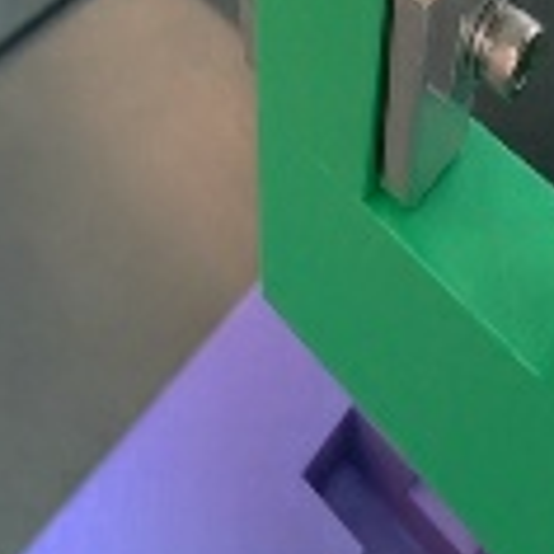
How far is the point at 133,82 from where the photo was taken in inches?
18.43

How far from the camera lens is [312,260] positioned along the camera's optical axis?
172 mm

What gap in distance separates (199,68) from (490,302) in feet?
1.197

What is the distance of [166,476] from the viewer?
1.013 feet

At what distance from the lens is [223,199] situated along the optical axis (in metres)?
0.432

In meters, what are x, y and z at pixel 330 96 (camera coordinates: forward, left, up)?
(0.138, -0.010, 0.026)

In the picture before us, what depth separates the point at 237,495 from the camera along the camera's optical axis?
1.004ft

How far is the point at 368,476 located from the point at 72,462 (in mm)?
145

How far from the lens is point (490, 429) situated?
149mm

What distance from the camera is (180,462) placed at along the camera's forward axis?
0.311m

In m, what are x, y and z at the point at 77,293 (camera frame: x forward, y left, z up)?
(0.405, 0.108, -0.006)

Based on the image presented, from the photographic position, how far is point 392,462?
1.053ft

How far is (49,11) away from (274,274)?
36.4 cm

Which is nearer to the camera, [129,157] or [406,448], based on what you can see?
[406,448]

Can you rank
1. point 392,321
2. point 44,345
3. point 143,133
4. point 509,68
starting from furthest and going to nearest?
point 143,133 > point 44,345 > point 392,321 > point 509,68

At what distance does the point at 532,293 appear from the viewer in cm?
13.7

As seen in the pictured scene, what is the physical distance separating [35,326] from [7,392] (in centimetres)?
3.0

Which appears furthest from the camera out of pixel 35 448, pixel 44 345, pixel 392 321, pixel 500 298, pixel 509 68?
pixel 44 345

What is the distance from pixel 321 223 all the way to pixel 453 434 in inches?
1.79

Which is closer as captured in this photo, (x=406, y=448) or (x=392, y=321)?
(x=392, y=321)

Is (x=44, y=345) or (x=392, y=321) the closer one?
(x=392, y=321)

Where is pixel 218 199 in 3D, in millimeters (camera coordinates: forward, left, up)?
(432, 34, 34)

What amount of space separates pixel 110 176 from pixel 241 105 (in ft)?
0.289
